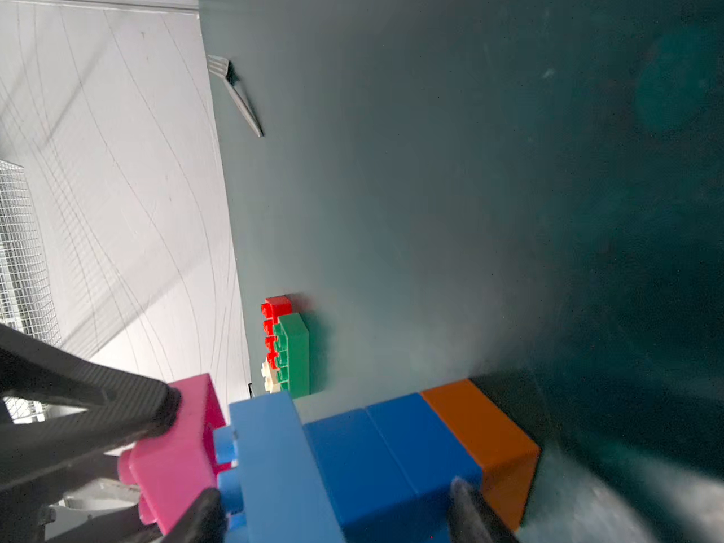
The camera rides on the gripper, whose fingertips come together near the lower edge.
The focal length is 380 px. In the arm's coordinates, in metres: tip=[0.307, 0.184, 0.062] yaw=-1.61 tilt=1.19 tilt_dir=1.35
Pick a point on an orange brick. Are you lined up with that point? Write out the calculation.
Orange brick: at (489, 436)
Spot straight below the gripper: (498, 455)
Offset right in the picture ~ 0.005 m (measured parallel to the ground, though from here the point appears left of the landing spot)
Offset up in the picture ~ 0.012 m
Picture right, in the arm's axes = (cos(yaw), sin(yaw)) = (cos(-1.61), sin(-1.61)) = (-0.039, -0.999)
Picture up, in the arm's axes = (-sin(yaw), cos(yaw)) = (0.999, -0.039)
Move = offset right * picture right + offset up * picture up = 0.005 * (-0.039, -0.999) + 0.012 * (0.999, -0.039) = (0.012, -0.005) m
New position = tip + move = (0.307, 0.184) + (0.012, -0.005) = (0.319, 0.179) m
Distance to move = sqrt(0.012**2 + (-0.005)**2) = 0.013 m
Lined up (within 0.02 m)? 0.013 < 0.02, so yes
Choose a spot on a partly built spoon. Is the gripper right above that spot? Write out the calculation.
Partly built spoon: at (369, 477)
Spot straight below the gripper: (498, 455)
Offset right in the picture ~ 0.005 m (measured parallel to the ground, though from here the point appears left of the landing spot)
Offset up in the picture ~ 0.010 m (measured parallel to the ground, though from here the point appears below the landing spot)
Picture right, in the arm's axes = (cos(yaw), sin(yaw)) = (cos(-1.61), sin(-1.61)) = (-0.039, -0.999)
Picture up, in the arm's axes = (-sin(yaw), cos(yaw)) = (0.999, -0.039)
Move = offset right * picture right + offset up * picture up = 0.005 * (-0.039, -0.999) + 0.010 * (0.999, -0.039) = (0.010, -0.005) m
New position = tip + move = (0.307, 0.184) + (0.010, -0.005) = (0.317, 0.179) m
Distance to move = sqrt(0.010**2 + (-0.005)**2) = 0.011 m
Lined up (within 0.02 m)? 0.011 < 0.02, so yes
